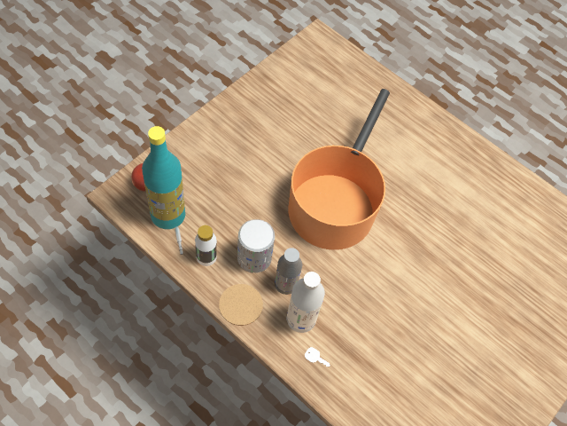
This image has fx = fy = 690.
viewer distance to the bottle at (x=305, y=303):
1.28m
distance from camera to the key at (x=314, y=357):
1.38m
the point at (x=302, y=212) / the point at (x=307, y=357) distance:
0.29m
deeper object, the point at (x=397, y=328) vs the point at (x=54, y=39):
The point at (x=54, y=39)
